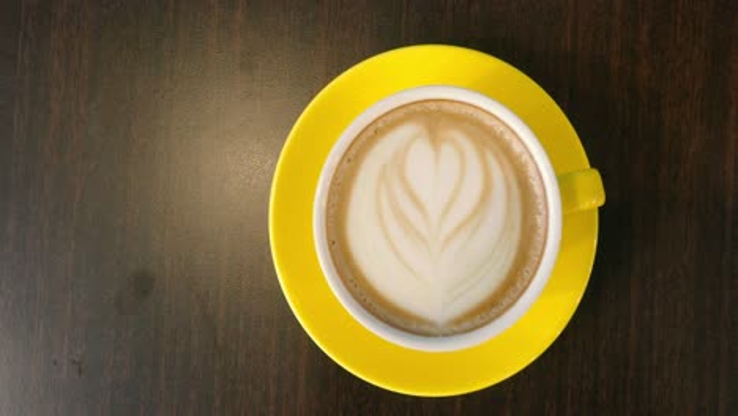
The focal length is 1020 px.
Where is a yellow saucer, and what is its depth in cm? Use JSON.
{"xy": [305, 257], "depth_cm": 44.1}
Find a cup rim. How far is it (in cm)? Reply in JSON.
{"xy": [549, 240], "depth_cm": 41.2}
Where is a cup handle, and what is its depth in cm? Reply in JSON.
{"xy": [581, 191], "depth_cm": 41.5}
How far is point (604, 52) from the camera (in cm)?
47.6
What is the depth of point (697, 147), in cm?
47.3
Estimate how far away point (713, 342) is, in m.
0.47
